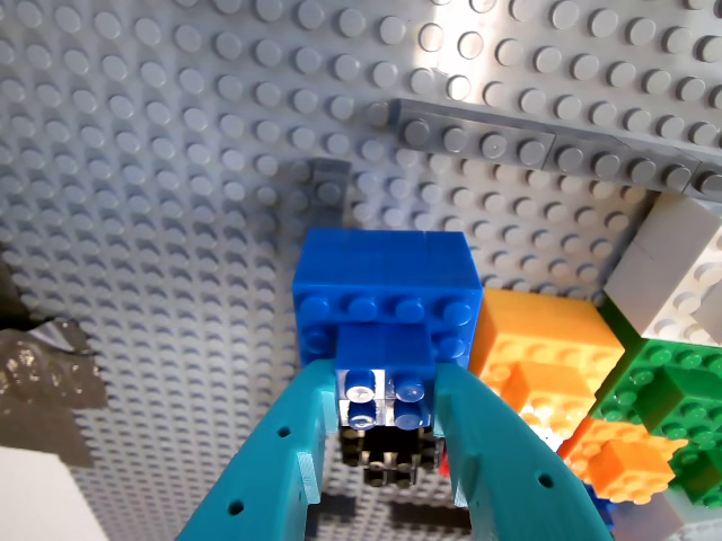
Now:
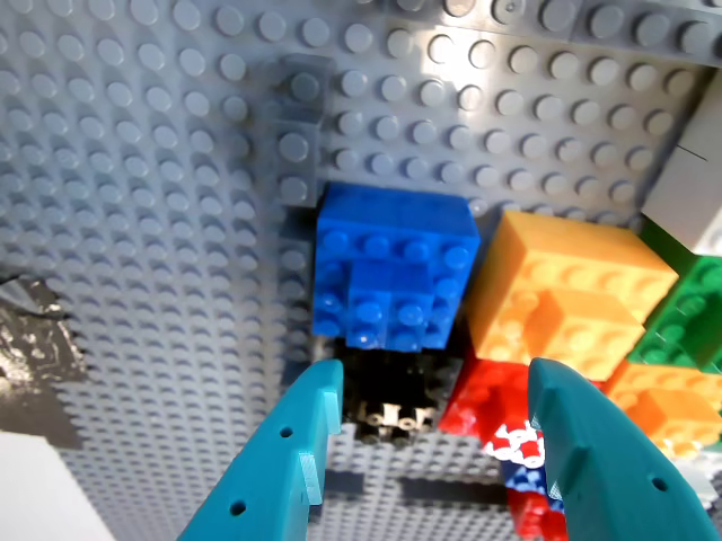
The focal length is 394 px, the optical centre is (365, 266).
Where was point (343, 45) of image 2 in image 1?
[360, 154]
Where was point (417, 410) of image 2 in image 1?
[413, 456]
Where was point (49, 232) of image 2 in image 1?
[88, 284]
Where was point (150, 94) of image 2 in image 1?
[194, 181]
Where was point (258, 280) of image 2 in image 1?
[273, 329]
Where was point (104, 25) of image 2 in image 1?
[159, 127]
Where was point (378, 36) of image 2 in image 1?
[388, 150]
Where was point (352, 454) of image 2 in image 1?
[346, 480]
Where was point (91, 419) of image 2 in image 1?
[105, 441]
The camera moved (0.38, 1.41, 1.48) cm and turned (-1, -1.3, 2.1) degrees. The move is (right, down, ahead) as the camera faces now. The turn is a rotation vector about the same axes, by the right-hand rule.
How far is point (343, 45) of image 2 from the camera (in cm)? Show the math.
In image 1: (360, 154)
Lens distortion: small
Corrected for the turn = (360, 154) rotated by (1, 1.3, -2.1) degrees = (365, 147)
Disparity in y = 147 - 45 = 102 px
Pixels from centre = 147 - 266 = -119 px
Depth = (focal length * move down - pixels from centre * move ahead) / disparity = (394 * 1.41 - (-119) * 1.48) / 102 = (555.54 - (-176.12)) / 102 = 731.66 / 102 = 7.2 cm
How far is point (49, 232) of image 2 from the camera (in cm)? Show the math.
In image 1: (88, 284)
Lens distortion: small
Corrected for the turn = (88, 284) rotated by (1, 1.3, -2.1) degrees = (102, 287)
Disparity in y = 287 - 232 = 55 px
Pixels from centre = 287 - 266 = 21 px
Depth = (focal length * move down - pixels from centre * move ahead) / disparity = (394 * 1.41 - 21 * 1.48) / 55 = (555.54 - 31.08) / 55 = 524.46 / 55 = 9.5 cm
